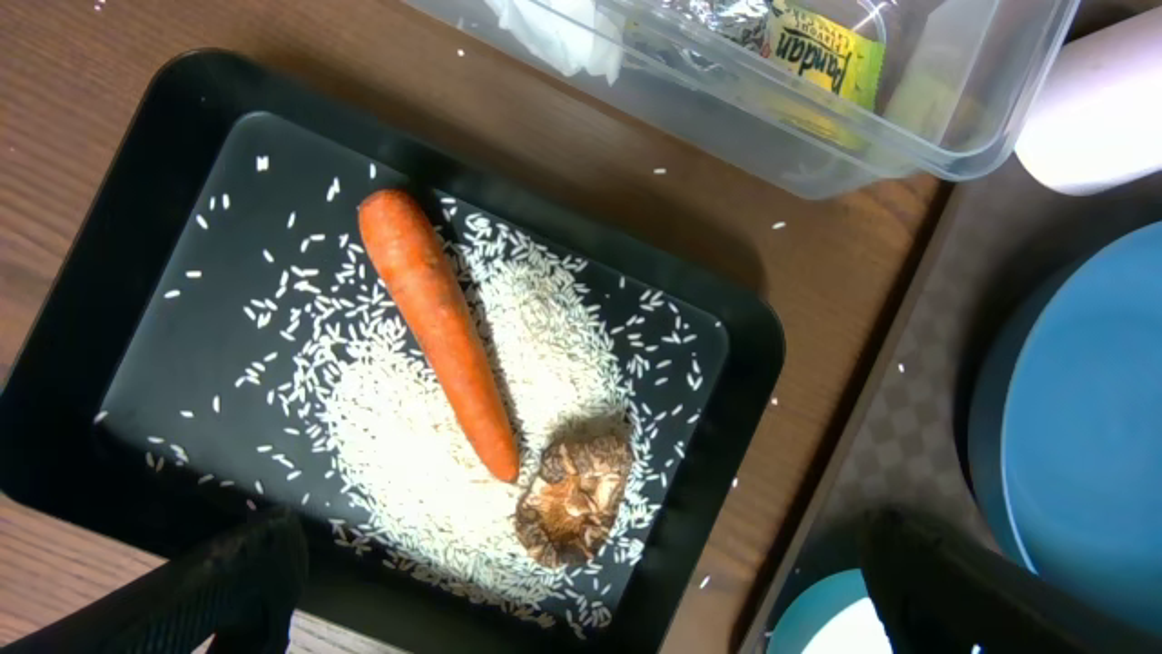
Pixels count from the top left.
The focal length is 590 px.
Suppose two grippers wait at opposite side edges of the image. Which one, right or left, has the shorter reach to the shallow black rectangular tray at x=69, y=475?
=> Left
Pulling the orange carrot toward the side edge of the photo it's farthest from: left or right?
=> Right
